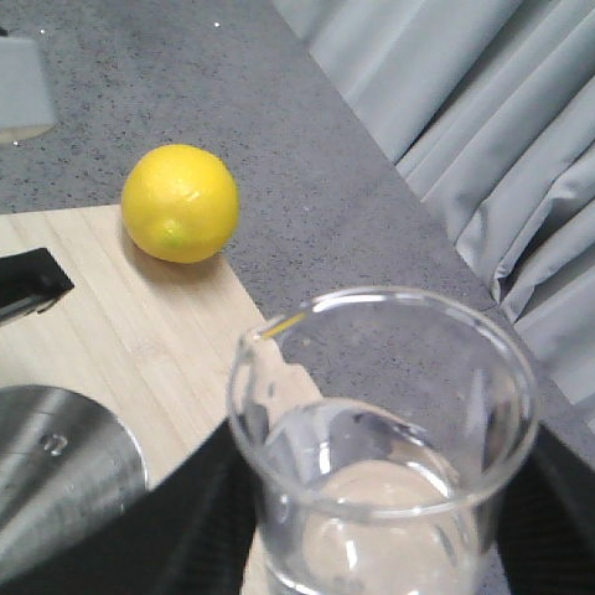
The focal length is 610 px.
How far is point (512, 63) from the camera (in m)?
0.611
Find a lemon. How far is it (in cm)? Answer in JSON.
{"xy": [180, 203], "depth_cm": 33.0}
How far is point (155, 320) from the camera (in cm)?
34.6
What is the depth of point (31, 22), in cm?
46.1
